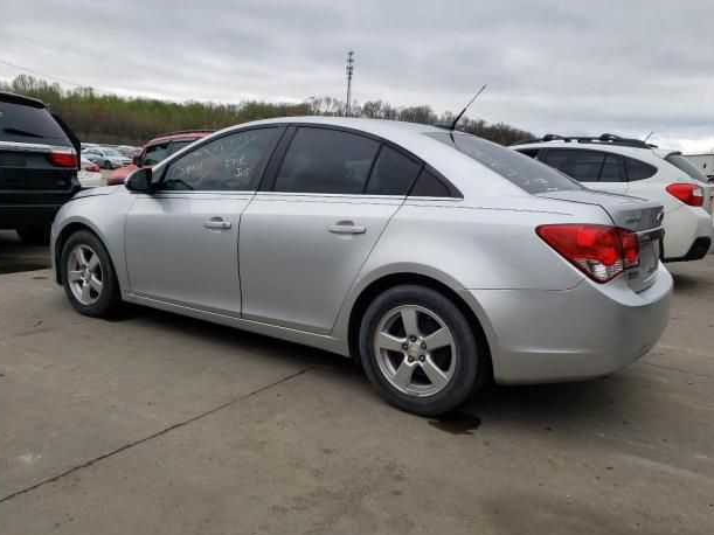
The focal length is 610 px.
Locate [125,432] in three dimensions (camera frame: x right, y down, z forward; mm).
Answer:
(-1078, 771, 2849)

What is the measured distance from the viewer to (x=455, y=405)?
118 inches

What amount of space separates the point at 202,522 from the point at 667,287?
2596 millimetres

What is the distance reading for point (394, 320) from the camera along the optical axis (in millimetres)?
3181

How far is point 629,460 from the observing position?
278 centimetres

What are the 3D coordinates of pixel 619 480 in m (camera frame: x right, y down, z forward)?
(1.13, 0.91, 2.60)

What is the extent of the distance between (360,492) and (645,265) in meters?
1.84

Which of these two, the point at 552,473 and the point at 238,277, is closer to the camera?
the point at 552,473

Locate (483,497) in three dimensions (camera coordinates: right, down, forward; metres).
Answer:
(0.51, 0.92, 2.44)

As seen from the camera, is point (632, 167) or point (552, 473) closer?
point (552, 473)

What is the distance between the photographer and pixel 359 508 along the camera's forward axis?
7.63 ft

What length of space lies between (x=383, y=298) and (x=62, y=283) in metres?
2.99

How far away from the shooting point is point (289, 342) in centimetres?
431

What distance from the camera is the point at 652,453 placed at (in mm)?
2857

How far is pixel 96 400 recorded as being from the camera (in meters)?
3.20

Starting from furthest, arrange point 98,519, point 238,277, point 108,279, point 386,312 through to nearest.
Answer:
point 108,279
point 238,277
point 386,312
point 98,519

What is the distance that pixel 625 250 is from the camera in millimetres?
2848

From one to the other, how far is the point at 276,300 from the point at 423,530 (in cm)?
175

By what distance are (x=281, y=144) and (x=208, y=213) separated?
64cm

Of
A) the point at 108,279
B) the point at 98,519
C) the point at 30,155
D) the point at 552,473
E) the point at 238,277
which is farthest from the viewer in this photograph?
the point at 30,155

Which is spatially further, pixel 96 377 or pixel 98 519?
pixel 96 377

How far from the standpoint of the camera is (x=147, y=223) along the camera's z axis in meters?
4.23

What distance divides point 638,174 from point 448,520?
5647mm
